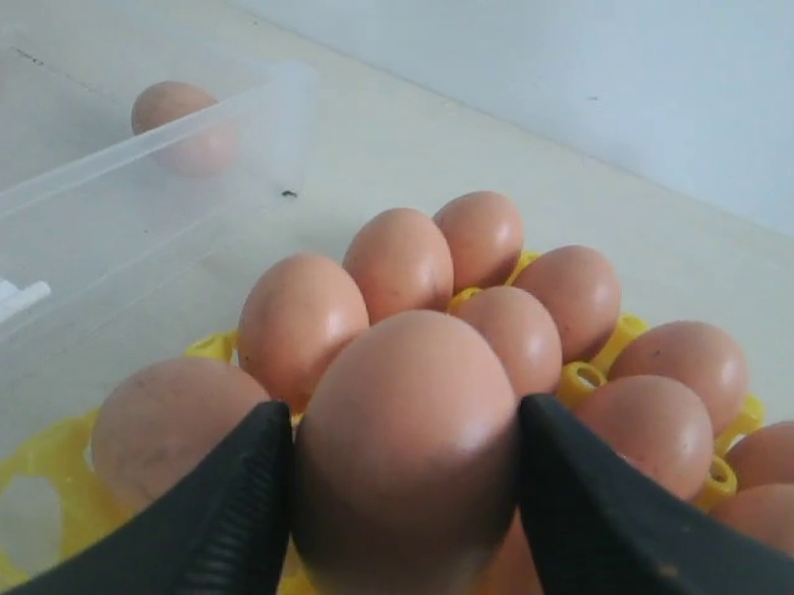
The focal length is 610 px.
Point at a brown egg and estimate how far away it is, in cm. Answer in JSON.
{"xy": [408, 448], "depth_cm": 9.4}
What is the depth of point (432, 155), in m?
0.41
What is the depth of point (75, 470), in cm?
15.7
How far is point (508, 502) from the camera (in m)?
0.10
